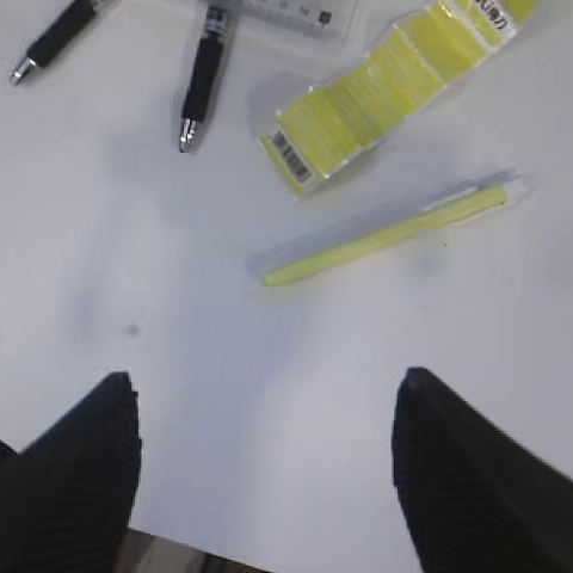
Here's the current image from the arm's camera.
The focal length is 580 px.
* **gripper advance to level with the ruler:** 0.190 metres
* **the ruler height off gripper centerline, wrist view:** Up by 0.064 metres
